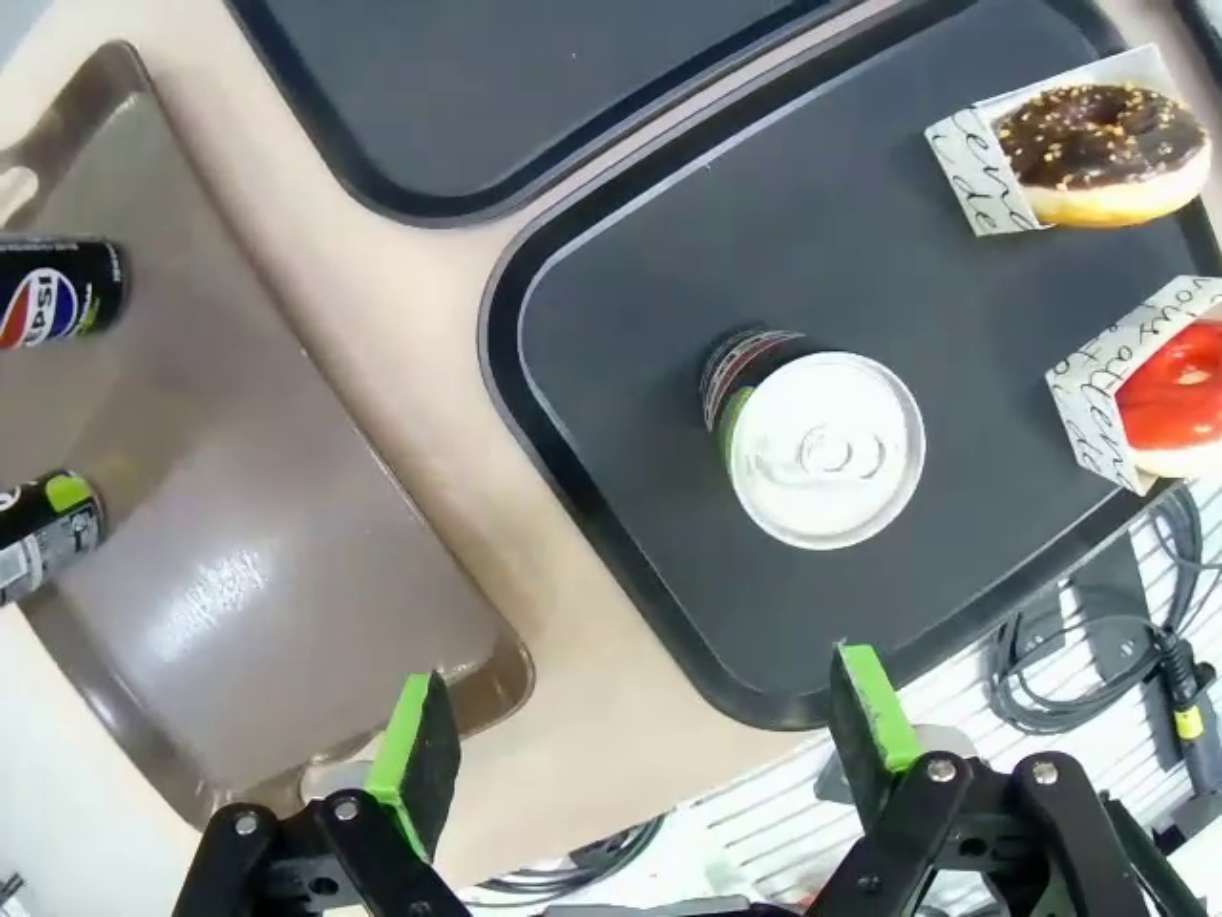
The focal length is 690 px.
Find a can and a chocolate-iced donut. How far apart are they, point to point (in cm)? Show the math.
Can: pixel (816, 428), depth ≈ 17.1 cm
Chocolate-iced donut: pixel (1100, 153), depth ≈ 17.4 cm
Difference across the image ≈ 14.9 cm
Depth difference = 17.4 − 17.1 = 0.3 cm
Total distance = √(difference across the image² + depth difference²) = √(14.9² + 0.3²) = 14.9 cm
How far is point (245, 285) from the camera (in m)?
0.27
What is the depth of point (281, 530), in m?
0.31
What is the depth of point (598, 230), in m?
0.27
